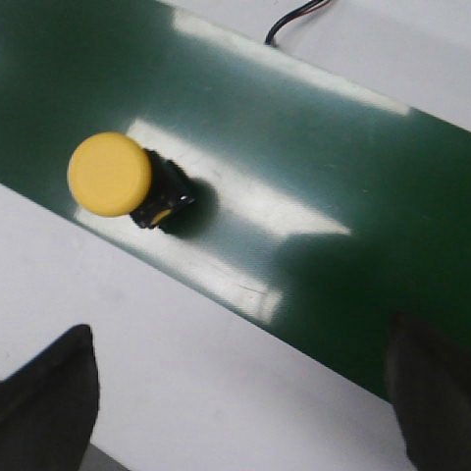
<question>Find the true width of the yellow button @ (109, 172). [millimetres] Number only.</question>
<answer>35</answer>
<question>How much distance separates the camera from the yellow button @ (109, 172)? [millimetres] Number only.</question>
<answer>197</answer>
